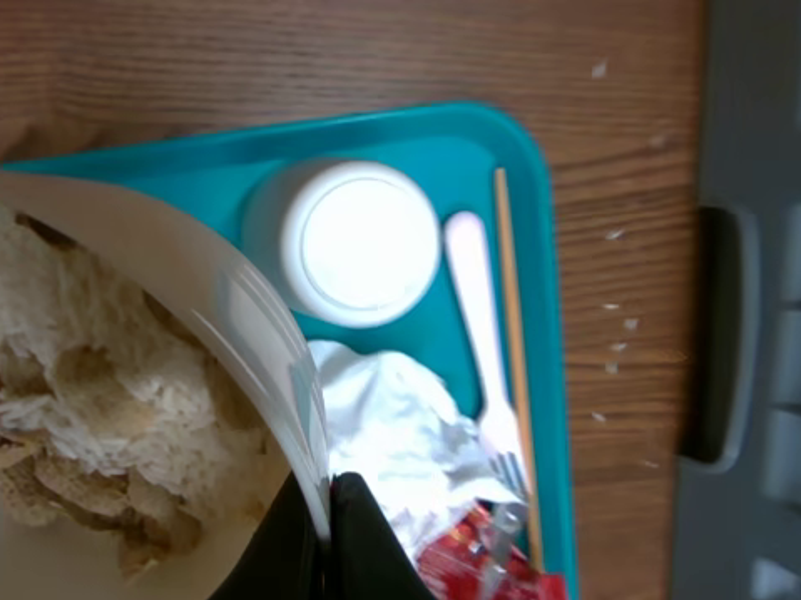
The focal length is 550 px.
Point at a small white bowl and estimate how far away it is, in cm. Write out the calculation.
Position in the image: (341, 224)
Edge pixels: (341, 161), (341, 325)
Apparent size = 325 - 161 = 164 px
Physical size: about 5.5 cm
Distance = focal length * physical size / apparent size = 550 * 5.5 / 164 = 18.4 cm
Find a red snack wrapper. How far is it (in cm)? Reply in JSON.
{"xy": [452, 560], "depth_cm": 29.6}
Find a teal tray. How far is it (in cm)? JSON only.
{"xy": [445, 142], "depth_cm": 26.6}
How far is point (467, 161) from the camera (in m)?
0.270
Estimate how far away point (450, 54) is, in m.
0.265
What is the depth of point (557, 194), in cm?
29.0
